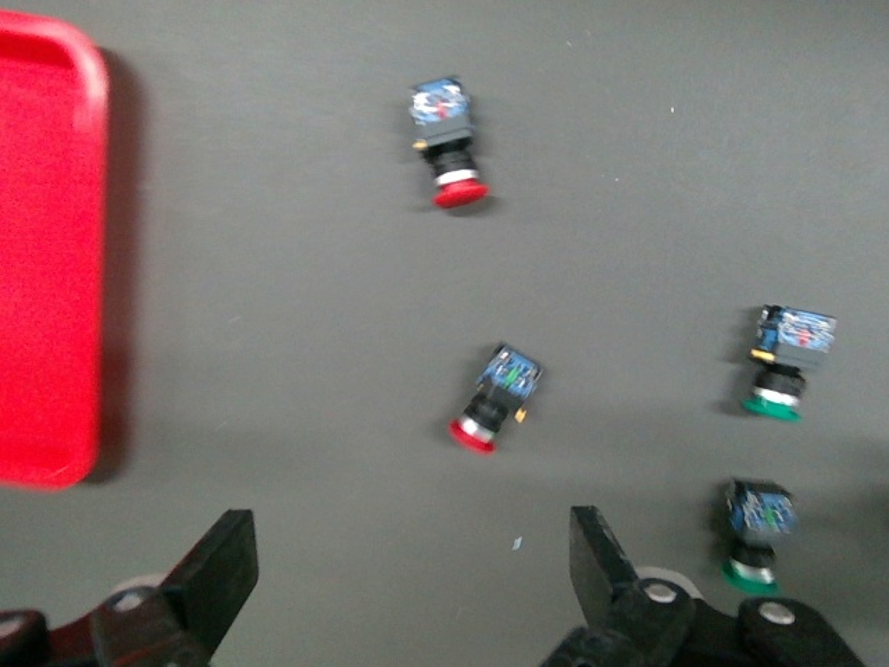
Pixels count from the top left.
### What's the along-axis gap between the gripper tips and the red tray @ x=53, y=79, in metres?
0.234

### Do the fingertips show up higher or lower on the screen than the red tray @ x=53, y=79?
lower

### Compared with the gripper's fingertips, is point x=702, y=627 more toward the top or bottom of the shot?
bottom

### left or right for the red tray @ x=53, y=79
left

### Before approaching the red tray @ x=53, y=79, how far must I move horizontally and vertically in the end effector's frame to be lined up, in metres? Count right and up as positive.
(-0.270, 0.226)

